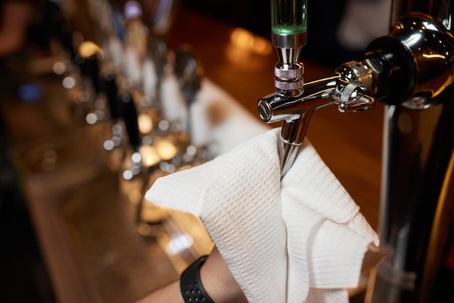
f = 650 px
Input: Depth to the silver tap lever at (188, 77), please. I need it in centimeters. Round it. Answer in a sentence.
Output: The distance from the camera to the silver tap lever at (188, 77) is 94cm.
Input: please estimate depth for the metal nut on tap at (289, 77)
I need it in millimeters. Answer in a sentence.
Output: In this image, the depth of the metal nut on tap at (289, 77) is roughly 570mm.
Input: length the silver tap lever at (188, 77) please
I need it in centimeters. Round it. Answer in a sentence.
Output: At full length, the silver tap lever at (188, 77) measures close to 13cm.
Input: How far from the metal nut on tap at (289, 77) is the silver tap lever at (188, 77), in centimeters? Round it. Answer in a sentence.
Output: A straight line from the silver tap lever at (188, 77) to the metal nut on tap at (289, 77) would be 39cm long.
